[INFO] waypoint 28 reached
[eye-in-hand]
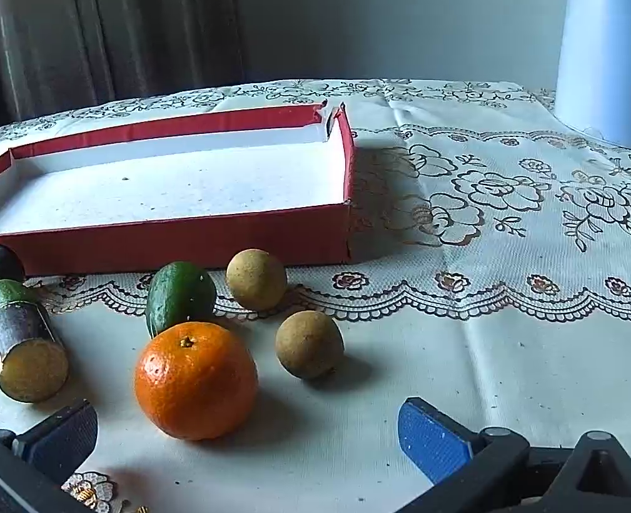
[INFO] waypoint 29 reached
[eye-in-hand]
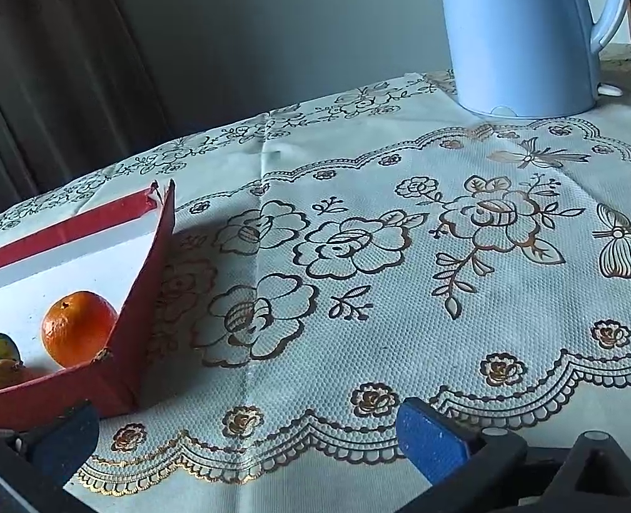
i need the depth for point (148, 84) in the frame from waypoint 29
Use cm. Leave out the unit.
123.6
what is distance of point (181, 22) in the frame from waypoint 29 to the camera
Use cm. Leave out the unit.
111.1
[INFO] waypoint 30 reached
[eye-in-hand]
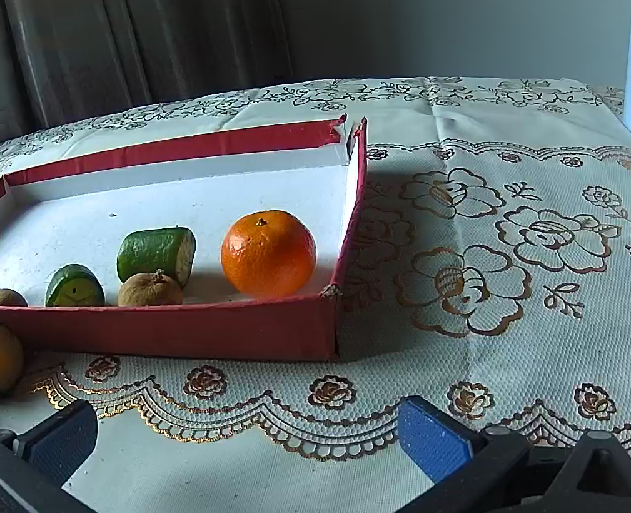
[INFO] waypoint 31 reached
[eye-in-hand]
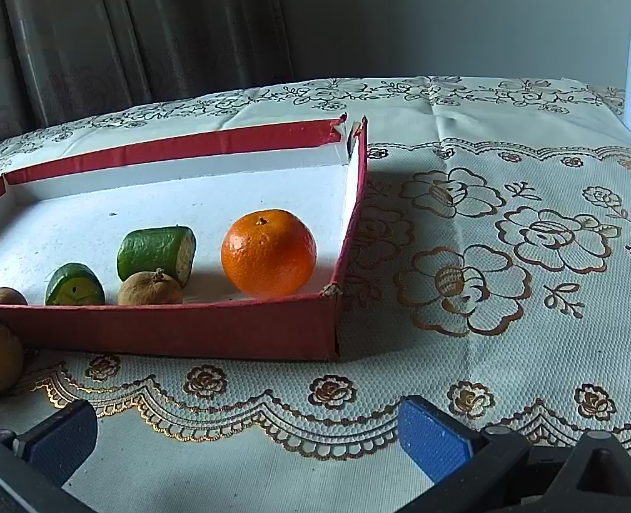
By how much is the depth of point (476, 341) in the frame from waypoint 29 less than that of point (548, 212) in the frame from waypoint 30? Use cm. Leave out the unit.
8.0
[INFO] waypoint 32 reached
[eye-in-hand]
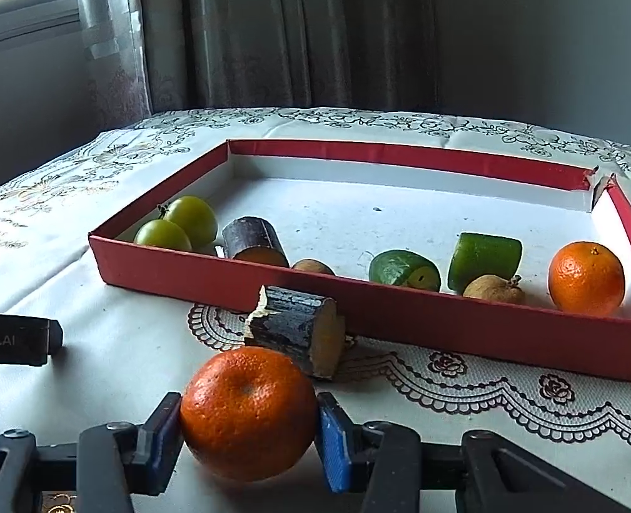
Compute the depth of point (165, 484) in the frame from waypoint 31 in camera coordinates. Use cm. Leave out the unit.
14.4
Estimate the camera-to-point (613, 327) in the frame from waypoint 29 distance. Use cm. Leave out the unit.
17.0
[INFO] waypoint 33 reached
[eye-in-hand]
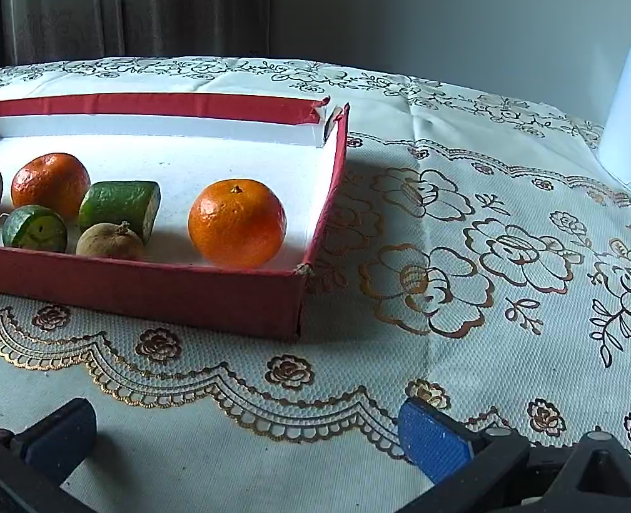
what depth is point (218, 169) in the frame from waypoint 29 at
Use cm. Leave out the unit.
44.6
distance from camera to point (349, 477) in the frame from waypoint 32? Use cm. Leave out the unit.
8.9
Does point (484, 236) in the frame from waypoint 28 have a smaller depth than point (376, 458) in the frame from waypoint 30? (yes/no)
No
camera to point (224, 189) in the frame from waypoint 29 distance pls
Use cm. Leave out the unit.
39.5
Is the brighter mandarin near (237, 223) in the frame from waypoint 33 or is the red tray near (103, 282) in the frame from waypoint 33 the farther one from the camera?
brighter mandarin
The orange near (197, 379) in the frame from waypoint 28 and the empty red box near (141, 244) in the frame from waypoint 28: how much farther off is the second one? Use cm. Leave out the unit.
9.3
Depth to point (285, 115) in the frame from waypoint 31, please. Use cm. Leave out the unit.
46.8
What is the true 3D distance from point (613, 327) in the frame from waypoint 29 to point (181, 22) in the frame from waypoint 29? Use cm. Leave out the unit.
124.2
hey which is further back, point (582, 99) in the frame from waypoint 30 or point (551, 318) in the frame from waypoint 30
point (582, 99) in the frame from waypoint 30
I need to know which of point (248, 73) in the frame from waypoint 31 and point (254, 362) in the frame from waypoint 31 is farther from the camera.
point (248, 73) in the frame from waypoint 31
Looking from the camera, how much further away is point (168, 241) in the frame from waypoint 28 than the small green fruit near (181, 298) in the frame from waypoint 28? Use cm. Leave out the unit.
4.4
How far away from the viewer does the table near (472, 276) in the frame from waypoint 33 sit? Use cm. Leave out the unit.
23.1
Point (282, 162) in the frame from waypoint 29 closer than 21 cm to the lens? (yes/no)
No
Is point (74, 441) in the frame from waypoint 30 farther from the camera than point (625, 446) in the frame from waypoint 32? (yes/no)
No
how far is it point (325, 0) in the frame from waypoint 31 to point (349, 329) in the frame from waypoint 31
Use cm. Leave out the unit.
116.5
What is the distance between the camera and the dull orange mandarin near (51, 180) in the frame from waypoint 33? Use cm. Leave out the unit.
21.6
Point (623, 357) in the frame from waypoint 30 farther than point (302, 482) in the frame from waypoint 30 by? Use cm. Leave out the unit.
2.5
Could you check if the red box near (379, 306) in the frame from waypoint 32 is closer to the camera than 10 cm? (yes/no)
No
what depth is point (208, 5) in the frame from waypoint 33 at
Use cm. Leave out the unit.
107.0
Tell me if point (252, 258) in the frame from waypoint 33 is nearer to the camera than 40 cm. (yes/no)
Yes
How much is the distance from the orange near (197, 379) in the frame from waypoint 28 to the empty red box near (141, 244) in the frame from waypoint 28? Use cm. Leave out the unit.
11.7
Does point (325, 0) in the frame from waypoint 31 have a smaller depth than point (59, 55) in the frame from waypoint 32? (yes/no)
No
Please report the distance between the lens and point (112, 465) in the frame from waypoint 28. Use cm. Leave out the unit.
14.5
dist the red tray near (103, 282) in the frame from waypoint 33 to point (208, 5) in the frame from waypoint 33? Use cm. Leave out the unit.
113.4
